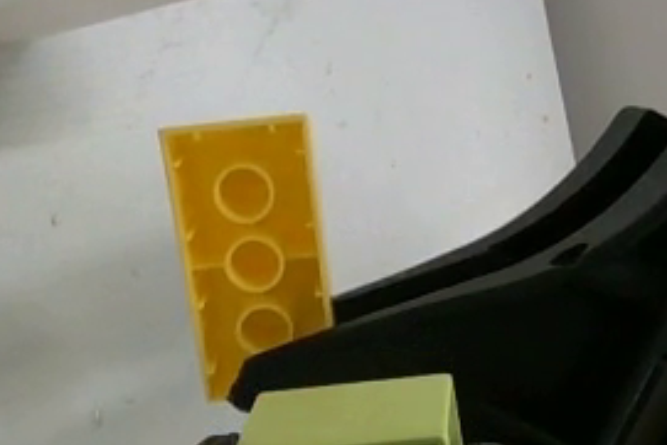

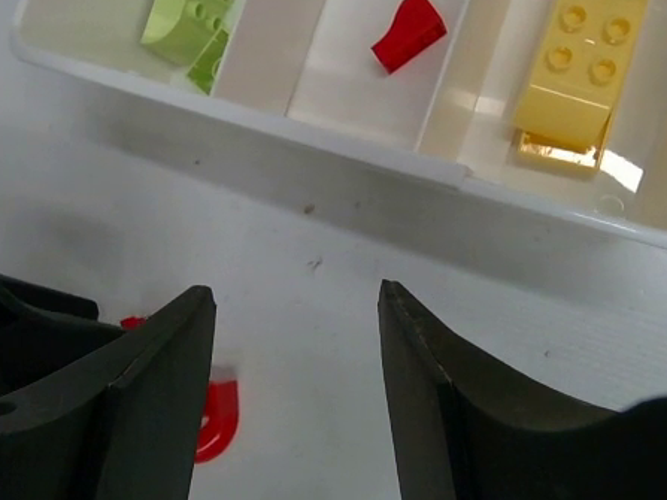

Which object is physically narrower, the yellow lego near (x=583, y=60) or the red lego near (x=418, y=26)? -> The red lego
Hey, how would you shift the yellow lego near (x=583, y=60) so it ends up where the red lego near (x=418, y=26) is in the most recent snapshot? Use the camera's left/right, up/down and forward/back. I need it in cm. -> Left: 5.4 cm, then up: 2.5 cm, then forward: 3.8 cm
